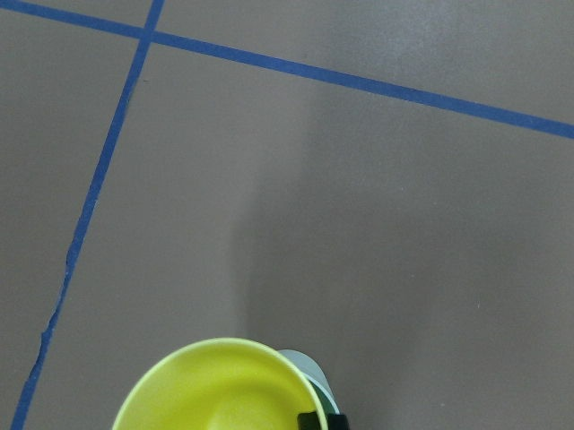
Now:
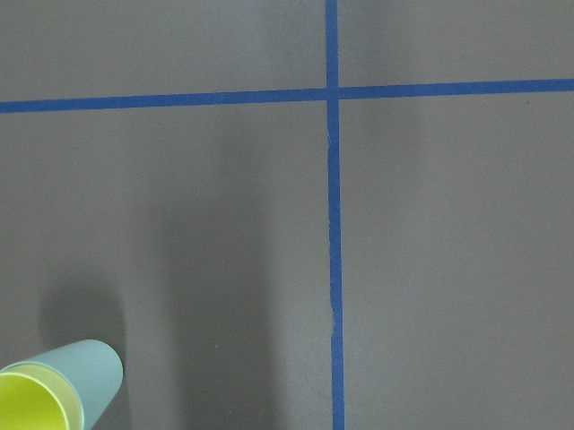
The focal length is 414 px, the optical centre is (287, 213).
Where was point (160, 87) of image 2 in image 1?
[454, 88]
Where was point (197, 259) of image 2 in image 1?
[445, 292]
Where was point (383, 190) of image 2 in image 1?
out of view
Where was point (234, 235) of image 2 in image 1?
[498, 277]
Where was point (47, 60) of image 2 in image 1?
[335, 27]
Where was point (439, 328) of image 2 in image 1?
out of view
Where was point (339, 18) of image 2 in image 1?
out of view
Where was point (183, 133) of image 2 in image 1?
[468, 145]
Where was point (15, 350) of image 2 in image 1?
[198, 331]
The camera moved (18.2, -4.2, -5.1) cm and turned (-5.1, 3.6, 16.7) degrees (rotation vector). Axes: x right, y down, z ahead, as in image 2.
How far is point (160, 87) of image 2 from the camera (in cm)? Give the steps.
Match in image 1: (454, 88)
Lens distortion: small
Corrected for the turn = (454, 88) rotated by (5.1, -3.6, -16.7) degrees = (382, 10)
Disparity in x = 382 − 160 = 222 px
Pixels from centre = 382 − 287 = 95 px
Depth = (focal length × move right − pixels from centre × move ahead) ÷ disparity = (414 × 18.2 − 95 × (-5.1)) ÷ 222 = (7534.8 − (-484.5)) ÷ 222 = 8019.3 ÷ 222 = 36.1 cm
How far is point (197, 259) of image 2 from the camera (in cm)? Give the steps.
Match in image 1: (445, 292)
Lens distortion: small
Corrected for the turn = (445, 292) rotated by (5.1, -3.6, -16.7) degrees = (425, 210)
Disparity in x = 425 − 197 = 228 px
Pixels from centre = 425 − 287 = 138 px
Depth = (focal length × move right − pixels from centre × move ahead) ÷ disparity = (414 × 18.2 − 138 × (-5.1)) ÷ 228 = (7534.8 − (-703.8)) ÷ 228 = 8238.6 ÷ 228 = 36.1 cm
